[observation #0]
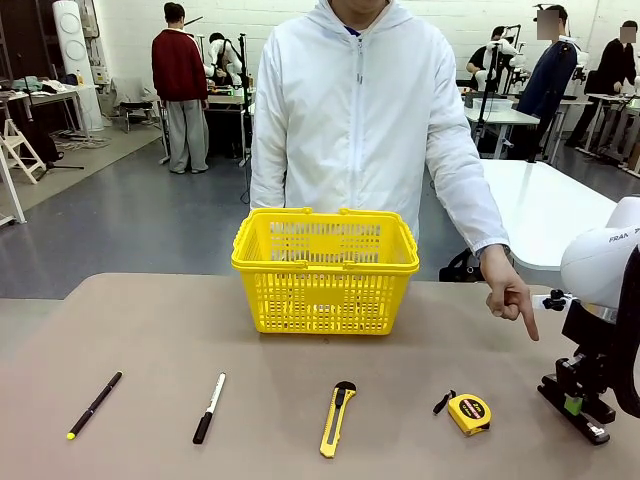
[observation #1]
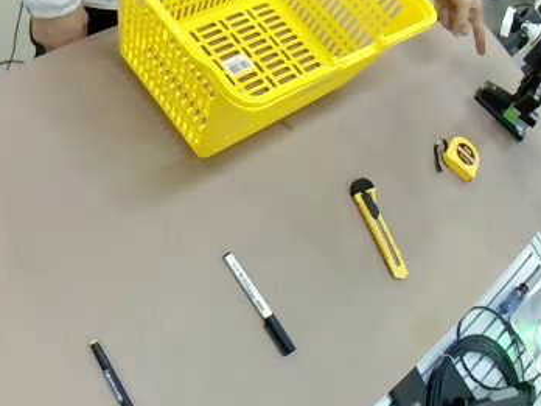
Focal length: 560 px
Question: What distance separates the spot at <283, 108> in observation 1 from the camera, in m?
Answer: 0.666 metres

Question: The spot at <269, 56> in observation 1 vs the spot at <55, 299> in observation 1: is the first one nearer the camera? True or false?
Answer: false

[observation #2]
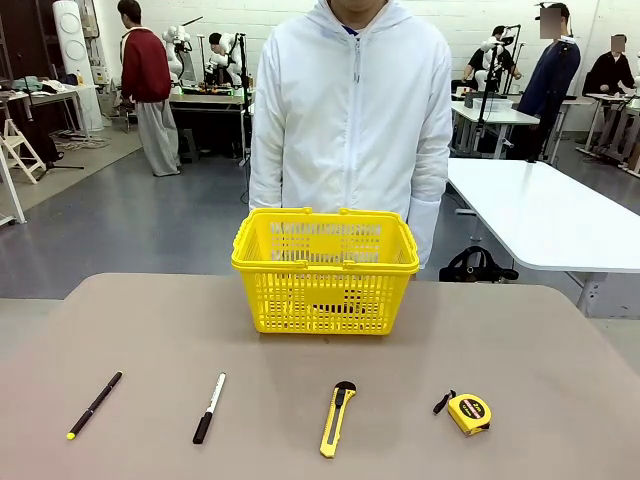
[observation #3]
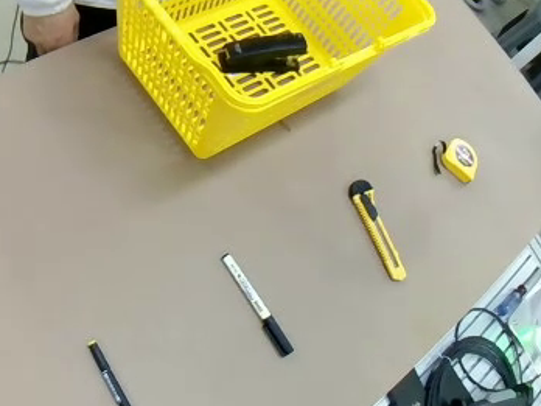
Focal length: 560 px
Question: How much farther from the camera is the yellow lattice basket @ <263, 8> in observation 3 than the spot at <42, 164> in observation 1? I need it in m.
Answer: 0.219 metres

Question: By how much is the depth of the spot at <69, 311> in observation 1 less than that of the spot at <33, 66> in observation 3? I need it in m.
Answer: 0.098 metres

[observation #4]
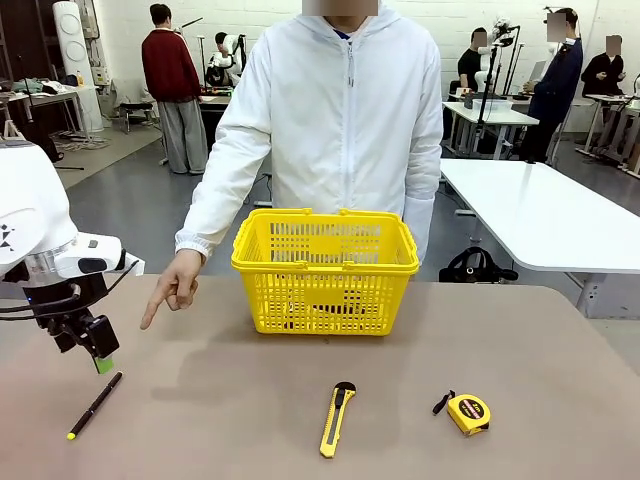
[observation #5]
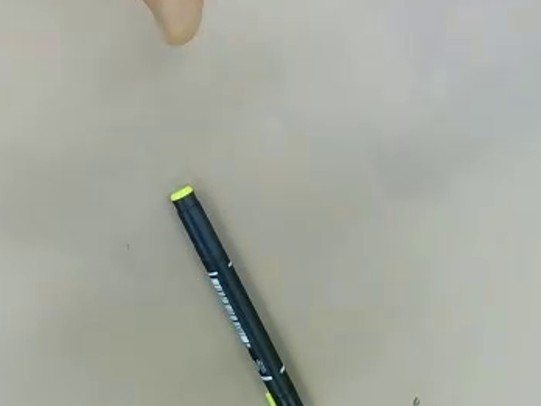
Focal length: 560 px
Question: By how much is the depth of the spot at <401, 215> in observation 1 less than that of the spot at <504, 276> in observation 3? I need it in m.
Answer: 0.237 metres

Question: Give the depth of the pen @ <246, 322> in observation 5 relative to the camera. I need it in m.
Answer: 0.221 metres

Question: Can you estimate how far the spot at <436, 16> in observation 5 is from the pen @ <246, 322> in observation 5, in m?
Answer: 0.144 metres

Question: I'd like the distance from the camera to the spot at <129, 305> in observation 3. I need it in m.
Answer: 0.587 metres

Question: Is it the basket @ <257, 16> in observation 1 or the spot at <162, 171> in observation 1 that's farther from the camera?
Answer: the basket @ <257, 16> in observation 1

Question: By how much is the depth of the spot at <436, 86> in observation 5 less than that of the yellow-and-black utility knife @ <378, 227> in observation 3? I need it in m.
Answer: 0.529 metres

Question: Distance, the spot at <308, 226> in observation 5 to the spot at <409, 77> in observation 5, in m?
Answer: 0.071 metres

